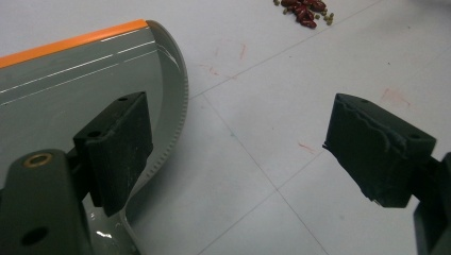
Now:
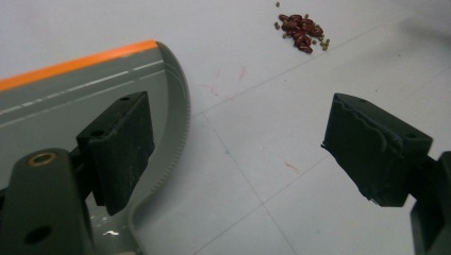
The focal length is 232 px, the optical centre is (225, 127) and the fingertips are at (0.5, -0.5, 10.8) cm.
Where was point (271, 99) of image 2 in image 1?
[276, 76]
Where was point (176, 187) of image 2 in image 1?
[176, 176]
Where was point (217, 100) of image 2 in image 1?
[217, 80]
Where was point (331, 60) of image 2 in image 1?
[336, 34]
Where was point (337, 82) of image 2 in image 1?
[346, 56]
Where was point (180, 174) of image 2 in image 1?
[179, 161]
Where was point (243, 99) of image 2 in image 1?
[245, 77]
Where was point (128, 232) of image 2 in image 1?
[123, 228]
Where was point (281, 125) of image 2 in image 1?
[289, 104]
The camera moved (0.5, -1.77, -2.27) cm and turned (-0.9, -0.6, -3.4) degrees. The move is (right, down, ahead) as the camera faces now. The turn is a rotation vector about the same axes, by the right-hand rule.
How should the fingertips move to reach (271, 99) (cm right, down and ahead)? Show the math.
Match in image 1: (276, 76)
Lens distortion: small
With the camera's turn undone = (276, 76) rotated by (0.9, 0.6, 3.4) degrees = (282, 75)
Parallax in y = 75 - 99 = -24 px
Pixels from centre = 75 - 127 = -52 px
Depth = (focal length * move down - pixels from centre * move ahead) / parallax = (232 * (-1.77) - (-52) * (-2.27)) / (-24) = (-410.64 - 118.04) / (-24) = -528.68 / (-24) = 22.0 cm
Right of the camera = (x - centre x) * depth / focal length = (271 - 225) * 22.0 / 232 = 4.4 cm
Down from the camera = (y - centre y) * depth / focal length = (99 - 127) * 22.0 / 232 = -2.7 cm
Offset = (right, down, depth) - fingertips = (4.4, -2.7, 22.0) - (0.5, -0.5, 10.8) = (3.9, -2.2, 11.2) cm
Between the fingers? no
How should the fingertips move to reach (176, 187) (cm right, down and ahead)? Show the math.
Match in image 1: (176, 176)
Lens distortion: small
With the camera's turn undone = (176, 176) rotated by (0.9, 0.6, 3.4) degrees = (176, 169)
Parallax in y = 169 - 187 = -18 px
Pixels from centre = 169 - 127 = 42 px
Depth = (focal length * move down - pixels from centre * move ahead) / parallax = (232 * (-1.77) - 42 * (-2.27)) / (-18) = (-410.64 - (-95.34)) / (-18) = -315.3 / (-18) = 17.5 cm
Right of the camera = (x - centre x) * depth / focal length = (176 - 225) * 17.5 / 232 = -3.7 cm
Down from the camera = (y - centre y) * depth / focal length = (187 - 127) * 17.5 / 232 = 4.5 cm
Offset = (right, down, depth) - fingertips = (-3.7, 4.5, 17.5) - (0.5, -0.5, 10.8) = (-4.2, 5.0, 6.7) cm
Between the fingers? no
